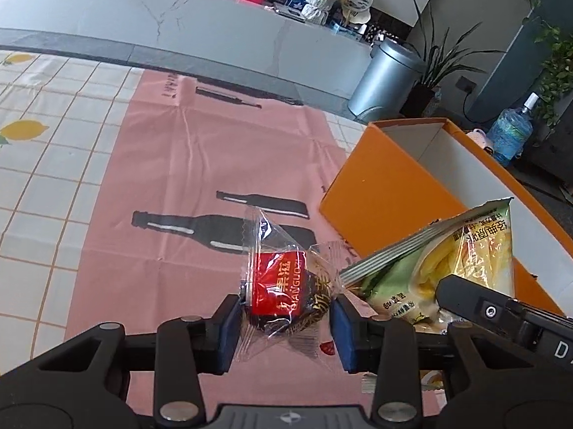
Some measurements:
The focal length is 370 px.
What sign is the chip bag at pixel (397, 279)'s horizontal offset from centre if leftward counts as positive, negative or positive? Answer: negative
Facing the lens head-on, would the orange box at pixel (411, 173) be off to your right or left? Answer: left
